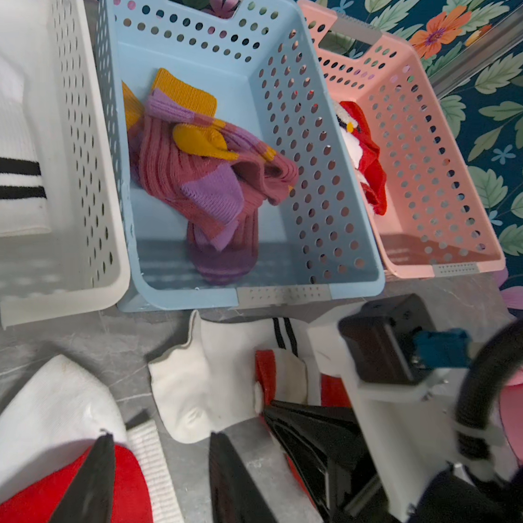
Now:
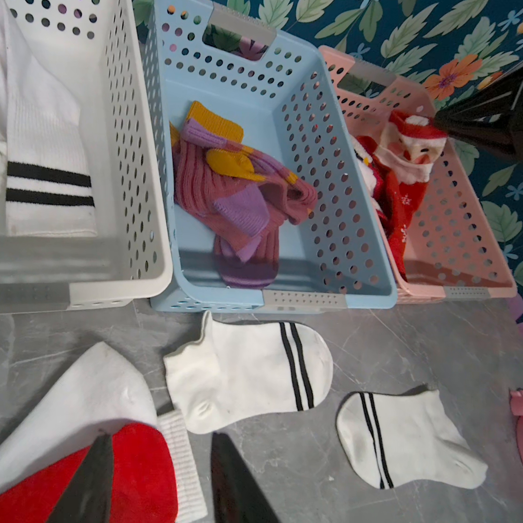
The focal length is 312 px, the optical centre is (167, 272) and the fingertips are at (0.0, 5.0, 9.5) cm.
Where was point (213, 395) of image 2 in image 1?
[203, 400]
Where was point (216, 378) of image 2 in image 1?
[206, 382]
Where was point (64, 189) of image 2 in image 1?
[6, 179]
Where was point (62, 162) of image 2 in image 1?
[2, 147]
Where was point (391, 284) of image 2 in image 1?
[378, 267]
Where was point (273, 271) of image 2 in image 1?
[252, 258]
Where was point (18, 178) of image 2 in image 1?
out of view
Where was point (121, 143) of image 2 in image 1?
[73, 122]
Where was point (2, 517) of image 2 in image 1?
out of view
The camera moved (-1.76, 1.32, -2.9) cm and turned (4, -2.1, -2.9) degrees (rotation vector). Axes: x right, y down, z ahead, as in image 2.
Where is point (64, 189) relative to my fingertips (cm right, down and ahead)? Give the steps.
Match in image 1: (6, 179)
Lens distortion: small
With the camera's turn undone = (6, 179) rotated by (-4, 2.1, 2.9) degrees = (27, 196)
Disparity in x = 27 − 64 = -37 px
Pixels from centre = 27 − 167 = -140 px
Depth = (focal length × move right − pixels from centre × move ahead) ÷ disparity = (312 × (-1.76) − (-140) × (-2.9)) ÷ (-37) = (-549.12 − 406) ÷ (-37) = -955.12 ÷ (-37) = 25.8 cm
Right of the camera ≈ -8.5 cm
Down from the camera ≈ -6.5 cm
From the fingertips = (right, down, depth) − fingertips = (-8.5, -6.5, 25.8) − (0.0, 5.0, 9.5) = (-8.5, -11.5, 16.3) cm
If I closed now, would that point be between the fingertips? no
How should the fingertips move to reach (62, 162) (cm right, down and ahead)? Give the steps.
Match in image 1: (2, 147)
Lens distortion: small
With the camera's turn undone = (2, 147) rotated by (-4, 2.1, 2.9) degrees = (26, 166)
Disparity in x = 26 − 62 = -36 px
Pixels from centre = 26 − 167 = -141 px
Depth = (focal length × move right − pixels from centre × move ahead) ÷ disparity = (312 × (-1.76) − (-141) × (-2.9)) ÷ (-36) = (-549.12 − 408.9) ÷ (-36) = -958.02 ÷ (-36) = 26.6 cm
Right of the camera ≈ -8.9 cm
Down from the camera ≈ -8.8 cm
From the fingertips = (right, down, depth) − fingertips = (-8.9, -8.8, 26.6) − (0.0, 5.0, 9.5) = (-8.9, -13.8, 17.1) cm
If I closed now, would that point be between the fingertips? no
